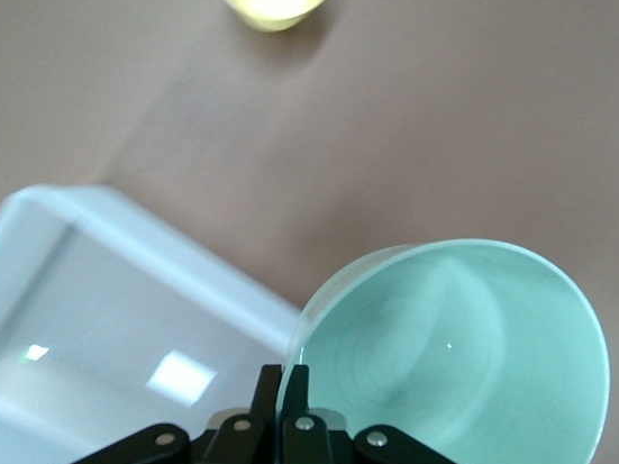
Which sits in front relative to the camera, point (279, 58) or point (482, 326)?
Point (482, 326).
Can you tell how far point (46, 374) is from the camera? No need to be exact.
37 cm.
How far off is point (371, 21) from whoever took this picture? No need to be exact.
34 cm.
Distance of point (34, 92) from the lens? No need to be exact.
32 cm.
In three-dimensional space, how far apart are point (34, 92) and point (371, 21)? No need to be exact.
26 cm.
Could you estimate how far point (501, 90) is from the camera? No need to be exact.
36 cm.
